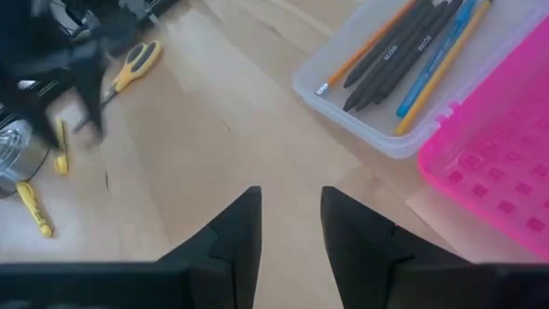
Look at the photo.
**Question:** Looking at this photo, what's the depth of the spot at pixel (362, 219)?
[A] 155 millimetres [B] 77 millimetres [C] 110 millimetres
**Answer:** [B]

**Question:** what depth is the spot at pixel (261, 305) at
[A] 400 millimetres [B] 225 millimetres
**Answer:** [B]

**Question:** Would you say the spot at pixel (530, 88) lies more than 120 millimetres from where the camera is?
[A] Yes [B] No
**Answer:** [A]

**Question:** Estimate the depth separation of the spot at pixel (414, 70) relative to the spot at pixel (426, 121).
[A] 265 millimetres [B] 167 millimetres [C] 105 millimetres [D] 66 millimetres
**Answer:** [D]

